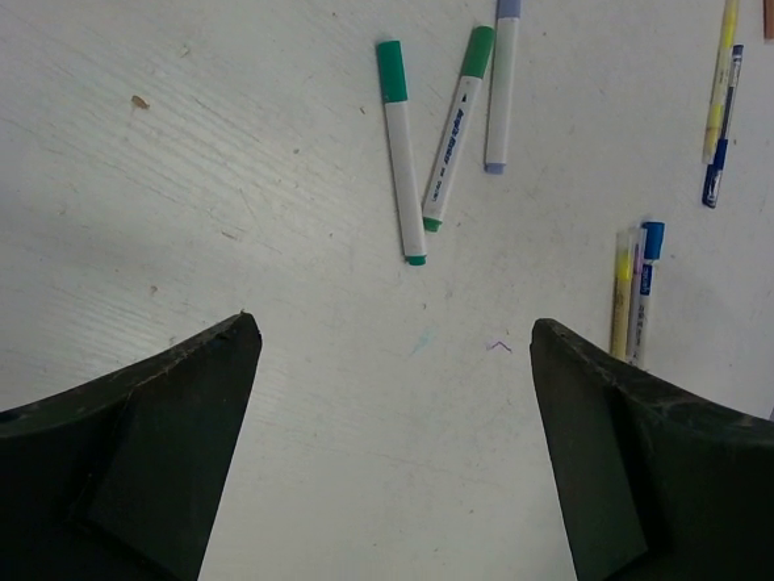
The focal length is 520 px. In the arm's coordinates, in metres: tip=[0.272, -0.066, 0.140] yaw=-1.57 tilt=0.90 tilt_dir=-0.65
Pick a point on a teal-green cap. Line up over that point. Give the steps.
Teal-green cap: at (389, 55)
Going straight down, the gripper lands at: (241, 260)
Offset right in the picture: about 0.080 m
Offset up in the picture: about 0.100 m
Picture right, in the arm's axes = (cos(yaw), sin(yaw)) = (cos(-1.57), sin(-1.57)) = (0.001, -1.000)
Picture up, in the arm's axes = (-sin(yaw), cos(yaw)) = (1.000, 0.001)
Move = offset right * picture right + offset up * picture up = 0.080 * (0.001, -1.000) + 0.100 * (1.000, 0.001) = (0.100, -0.080) m
Goal = tip + move = (0.272, -0.066) + (0.100, -0.080) = (0.372, -0.146) m
Length of the move = sqrt(0.100^2 + (-0.080)^2) = 0.128 m
Already lined up (within 0.02 m)? 0.128 >= 0.02, so no
